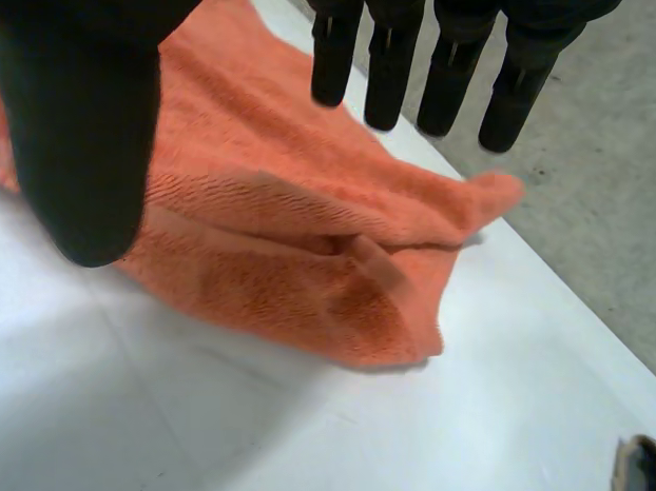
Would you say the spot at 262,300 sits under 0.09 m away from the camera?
No.
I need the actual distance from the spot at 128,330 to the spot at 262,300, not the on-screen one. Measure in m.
0.063
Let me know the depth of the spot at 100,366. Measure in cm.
14.1
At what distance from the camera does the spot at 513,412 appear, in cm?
27.4
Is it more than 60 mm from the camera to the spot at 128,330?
Yes.
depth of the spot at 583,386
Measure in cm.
36.5
